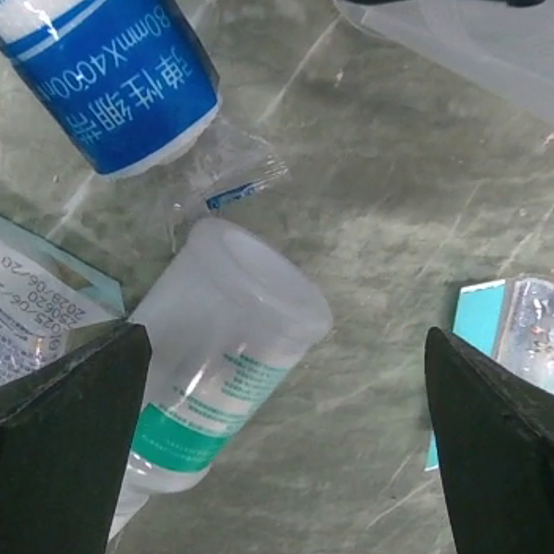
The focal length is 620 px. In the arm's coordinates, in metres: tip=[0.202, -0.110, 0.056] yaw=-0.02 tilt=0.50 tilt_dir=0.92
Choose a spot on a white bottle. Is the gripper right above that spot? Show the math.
White bottle: pixel (232, 316)
Going straight down, the gripper lands at: (305, 326)
Gap right in the image ≈ -0.018 m
Gap up in the image ≈ 0.007 m
Image right, in the arm's axes = (cos(yaw), sin(yaw)) = (cos(-0.02), sin(-0.02)) = (1.000, -0.020)
Image up, in the arm's axes = (-sin(yaw), cos(yaw)) = (0.020, 1.000)
Move = gap right × image right + gap up × image up = -0.018 × (1.000, -0.020) + 0.007 × (0.020, 1.000) = (-0.018, 0.007) m
Target = tip + move = (0.202, -0.110) + (-0.018, 0.007) = (0.184, -0.103) m
Distance to move = √((-0.018)² + 0.007²) = 0.019 m
Lined up (within 0.02 m)? 0.019 < 0.02, so yes
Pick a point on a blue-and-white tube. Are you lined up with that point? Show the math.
Blue-and-white tube: pixel (78, 8)
Going straight down, the gripper lands at: (305, 326)
Gap right in the image ≈ -0.043 m
Gap up in the image ≈ 0.075 m
Image right, in the arm's axes = (cos(yaw), sin(yaw)) = (cos(-0.02), sin(-0.02)) = (1.000, -0.020)
Image up, in the arm's axes = (-sin(yaw), cos(yaw)) = (0.020, 1.000)
Move = gap right × image right + gap up × image up = -0.043 × (1.000, -0.020) + 0.075 × (0.020, 1.000) = (-0.041, 0.076) m
Target = tip + move = (0.202, -0.110) + (-0.041, 0.076) = (0.161, -0.034) m
Distance to move = √((-0.041)² + 0.076²) = 0.086 m
Lined up (within 0.02 m)? 0.086 ≥ 0.02, so no
